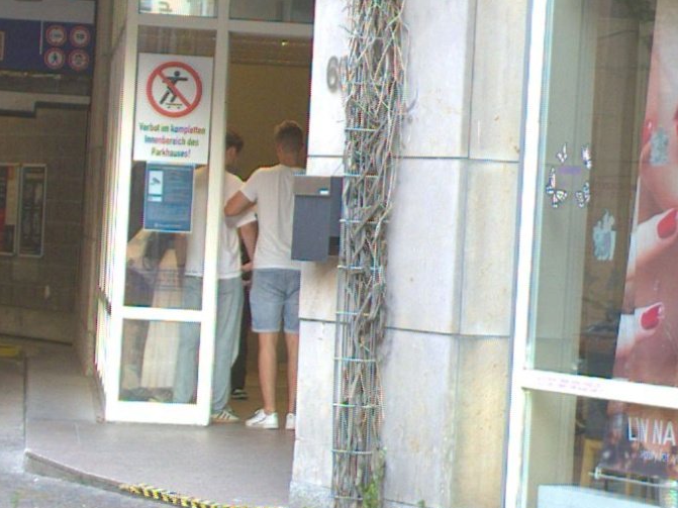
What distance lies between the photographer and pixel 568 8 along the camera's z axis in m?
14.7

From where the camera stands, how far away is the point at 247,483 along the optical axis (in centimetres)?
1782

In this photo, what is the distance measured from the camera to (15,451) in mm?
20247

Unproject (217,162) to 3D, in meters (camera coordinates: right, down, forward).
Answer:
(-0.75, -0.56, 21.49)

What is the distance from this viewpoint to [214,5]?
2148cm

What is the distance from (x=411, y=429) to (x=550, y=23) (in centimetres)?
188

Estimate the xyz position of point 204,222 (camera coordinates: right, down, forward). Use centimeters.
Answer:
(-83, -19, 2151)

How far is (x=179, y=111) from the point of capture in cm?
2147

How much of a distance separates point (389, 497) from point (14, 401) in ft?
33.0

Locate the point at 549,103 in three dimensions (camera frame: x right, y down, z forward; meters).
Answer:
(0.90, -0.64, 14.75)

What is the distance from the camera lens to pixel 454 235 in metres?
14.9

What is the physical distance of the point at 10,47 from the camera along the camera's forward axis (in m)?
29.1

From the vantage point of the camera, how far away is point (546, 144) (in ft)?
48.4

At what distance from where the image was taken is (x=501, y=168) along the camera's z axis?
14709mm

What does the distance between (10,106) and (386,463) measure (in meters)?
14.6
